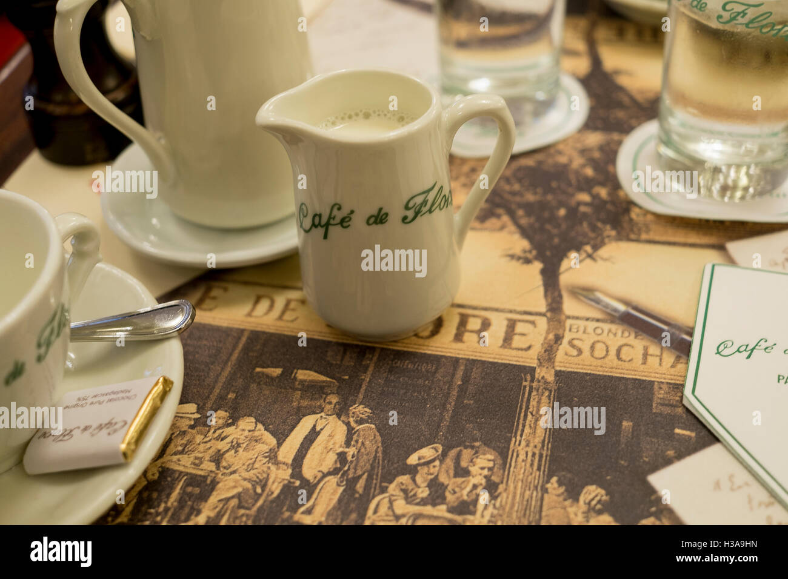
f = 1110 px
Out of the silver spoon near [137, 323] and point [622, 173], the one further from the camera is point [622, 173].
In terms of distance to the camera, between the white saucer near [186, 235] and point [259, 479] the larger belongs to the white saucer near [186, 235].
By my estimate, the pen near [641, 320] is 16 inches from the camera.
In this photo, of point [567, 141] and the white ceramic milk jug near [380, 194], the one closer to the camera is the white ceramic milk jug near [380, 194].
The image puts point [478, 446] at a depth of 14 inches.
